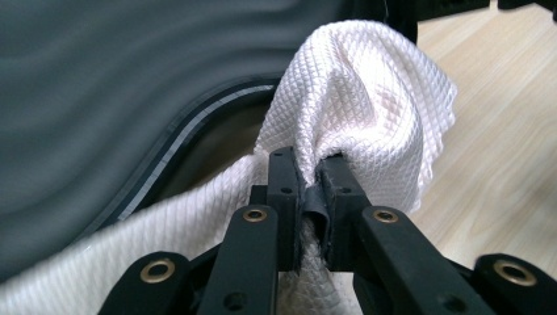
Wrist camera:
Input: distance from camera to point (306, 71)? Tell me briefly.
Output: Somewhere near 94 mm.
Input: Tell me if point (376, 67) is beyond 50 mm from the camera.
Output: yes
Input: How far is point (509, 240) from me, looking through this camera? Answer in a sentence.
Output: I'd estimate 214 mm.
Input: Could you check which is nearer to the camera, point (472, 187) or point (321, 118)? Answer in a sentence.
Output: Point (321, 118) is closer to the camera.
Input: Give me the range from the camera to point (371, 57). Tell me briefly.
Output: Estimated at 102 mm.
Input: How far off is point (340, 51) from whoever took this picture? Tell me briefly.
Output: Roughly 99 mm.
